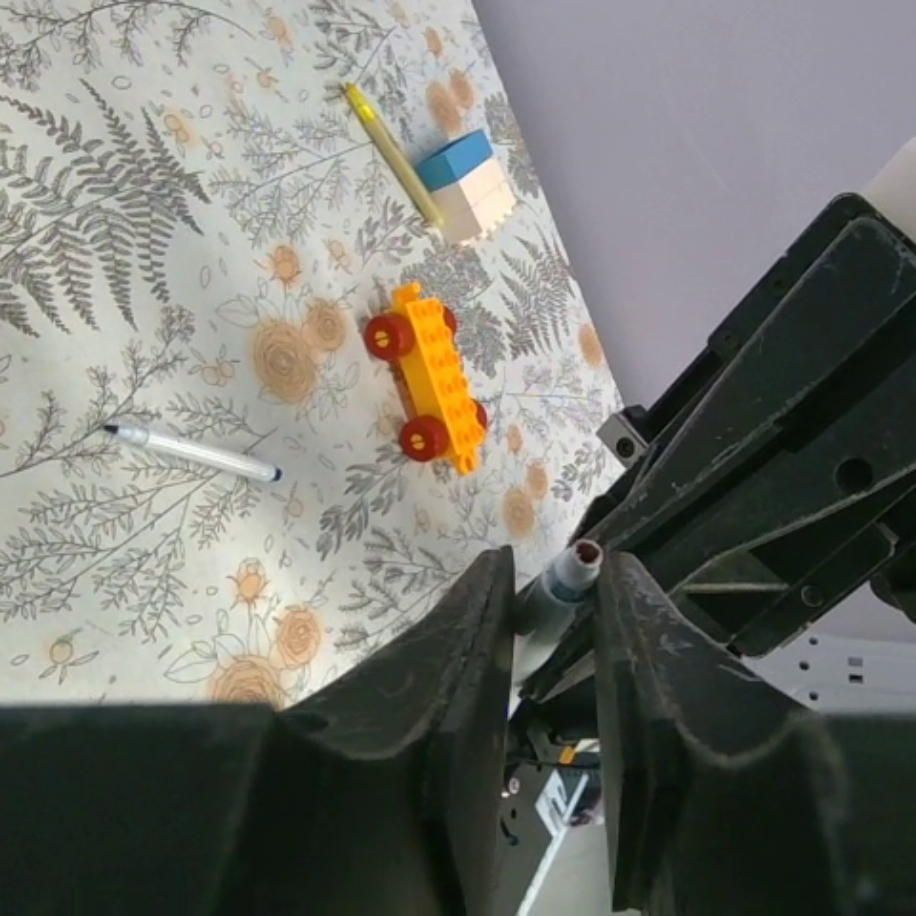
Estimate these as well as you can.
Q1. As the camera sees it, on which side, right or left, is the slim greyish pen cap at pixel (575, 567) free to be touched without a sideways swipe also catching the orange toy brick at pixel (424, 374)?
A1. Right.

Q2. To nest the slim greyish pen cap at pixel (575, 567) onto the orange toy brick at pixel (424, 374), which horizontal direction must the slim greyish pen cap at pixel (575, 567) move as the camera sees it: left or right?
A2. Left.

